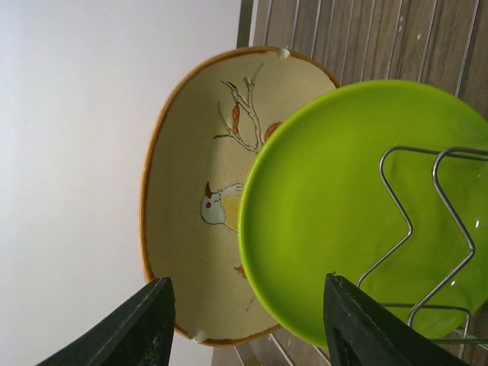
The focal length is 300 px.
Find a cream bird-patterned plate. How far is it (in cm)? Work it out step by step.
Location: (191, 168)
Endpoints: (187, 338), (261, 47)
Size in pixels = √((261 − 187)² + (338 − 47)²) = 300 px
Real size ≈ 17.6 cm
Distance = focal length × real size / size in pixels = 300 × 17.6 / 300 = 17.6 cm
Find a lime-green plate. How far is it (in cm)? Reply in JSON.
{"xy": [343, 214], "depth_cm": 16.6}
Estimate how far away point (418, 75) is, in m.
0.235
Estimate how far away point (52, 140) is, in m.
0.517
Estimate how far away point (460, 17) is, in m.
0.206
